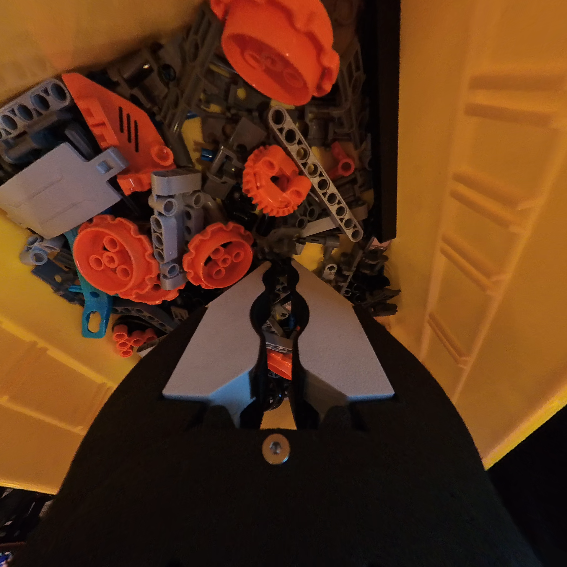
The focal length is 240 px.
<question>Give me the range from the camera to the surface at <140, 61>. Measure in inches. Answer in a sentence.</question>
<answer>Relative to the camera, the surface at <140, 61> sits at a depth of 3.1 in.</answer>
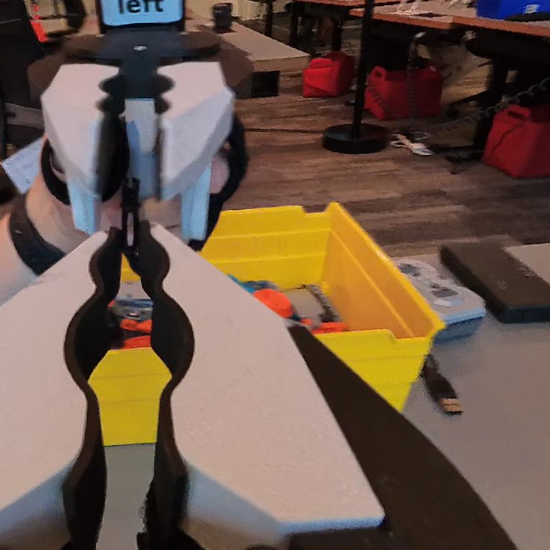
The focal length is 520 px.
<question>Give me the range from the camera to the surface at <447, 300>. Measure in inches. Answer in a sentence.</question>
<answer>Relative to the camera, the surface at <447, 300> sits at a depth of 20.8 in.</answer>
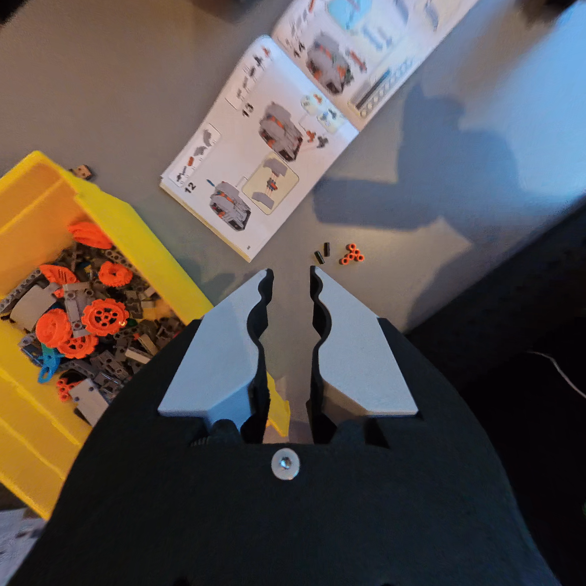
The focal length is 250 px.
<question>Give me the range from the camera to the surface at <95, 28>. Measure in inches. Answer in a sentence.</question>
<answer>Relative to the camera, the surface at <95, 28> sits at a depth of 9.3 in.</answer>
